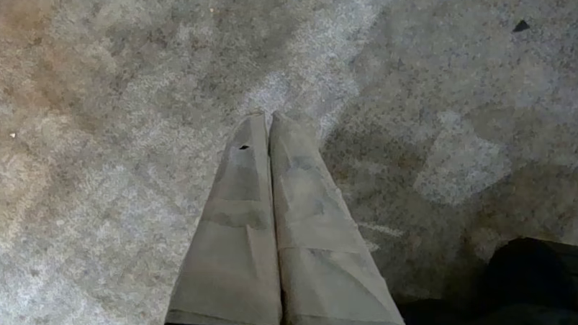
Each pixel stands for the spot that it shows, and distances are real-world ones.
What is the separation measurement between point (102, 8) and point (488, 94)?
388 mm

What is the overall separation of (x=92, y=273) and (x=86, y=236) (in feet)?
0.154

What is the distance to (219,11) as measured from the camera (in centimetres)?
43.6

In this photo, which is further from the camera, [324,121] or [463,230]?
[463,230]

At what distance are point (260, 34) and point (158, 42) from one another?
99 millimetres

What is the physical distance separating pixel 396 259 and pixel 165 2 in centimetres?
36.7

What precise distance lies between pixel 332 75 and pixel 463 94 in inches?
5.24

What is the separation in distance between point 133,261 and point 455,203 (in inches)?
13.99

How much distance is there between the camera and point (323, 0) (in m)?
0.444

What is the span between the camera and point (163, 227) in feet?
1.627

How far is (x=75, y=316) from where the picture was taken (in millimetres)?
517

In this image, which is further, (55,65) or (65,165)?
(65,165)

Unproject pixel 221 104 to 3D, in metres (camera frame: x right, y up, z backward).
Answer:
(-0.069, 0.058, -0.463)

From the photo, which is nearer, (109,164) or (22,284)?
(109,164)

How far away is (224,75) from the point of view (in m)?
0.454

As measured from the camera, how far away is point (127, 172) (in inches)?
18.60

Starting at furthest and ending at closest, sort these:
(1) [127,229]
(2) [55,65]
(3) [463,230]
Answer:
(3) [463,230], (1) [127,229], (2) [55,65]

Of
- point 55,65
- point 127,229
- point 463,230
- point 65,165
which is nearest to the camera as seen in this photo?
point 55,65

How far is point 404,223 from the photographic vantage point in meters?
0.527

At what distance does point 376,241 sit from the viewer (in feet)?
1.740

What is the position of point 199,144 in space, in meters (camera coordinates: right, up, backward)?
(-0.094, 0.018, -0.472)

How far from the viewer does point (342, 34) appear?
45.7 cm

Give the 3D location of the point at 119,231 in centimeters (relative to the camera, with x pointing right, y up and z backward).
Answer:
(-18.6, -7.6, -49.1)
